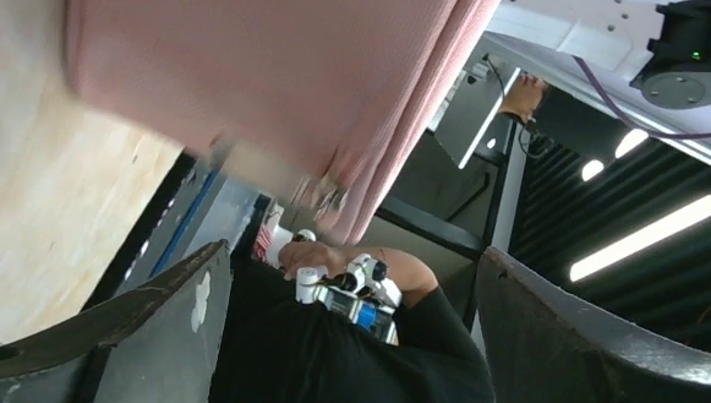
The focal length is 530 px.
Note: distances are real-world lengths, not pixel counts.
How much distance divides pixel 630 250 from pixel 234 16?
361.0cm

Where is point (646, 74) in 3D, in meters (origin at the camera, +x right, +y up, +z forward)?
(0.291, 0.127, 0.526)

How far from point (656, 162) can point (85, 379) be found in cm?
402.1

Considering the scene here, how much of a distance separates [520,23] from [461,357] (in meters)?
0.667

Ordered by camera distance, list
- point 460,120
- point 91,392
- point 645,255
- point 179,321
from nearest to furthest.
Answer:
point 91,392, point 179,321, point 460,120, point 645,255

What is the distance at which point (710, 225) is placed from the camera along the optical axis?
2.768 m

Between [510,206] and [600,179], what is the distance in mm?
1491

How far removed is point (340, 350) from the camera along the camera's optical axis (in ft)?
3.066

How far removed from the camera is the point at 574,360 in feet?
0.276

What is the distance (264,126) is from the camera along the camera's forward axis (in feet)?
0.512

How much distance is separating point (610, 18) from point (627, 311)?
304.9 centimetres

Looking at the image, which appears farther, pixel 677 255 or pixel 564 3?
pixel 677 255

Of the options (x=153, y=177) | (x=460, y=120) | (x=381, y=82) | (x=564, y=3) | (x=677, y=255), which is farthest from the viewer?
(x=677, y=255)

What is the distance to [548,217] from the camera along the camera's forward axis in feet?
15.063

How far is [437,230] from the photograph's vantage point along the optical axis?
5.276 metres

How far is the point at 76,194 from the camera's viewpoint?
0.200m

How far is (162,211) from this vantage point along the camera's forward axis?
13.67 inches

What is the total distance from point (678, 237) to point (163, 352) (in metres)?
3.393

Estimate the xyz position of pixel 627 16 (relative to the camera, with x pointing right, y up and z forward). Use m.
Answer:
(0.273, 0.186, 0.527)

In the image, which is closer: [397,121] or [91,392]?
[91,392]

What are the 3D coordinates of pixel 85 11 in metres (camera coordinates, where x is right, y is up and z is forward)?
(-0.073, 0.051, 0.139)

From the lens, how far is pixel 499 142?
647.7cm
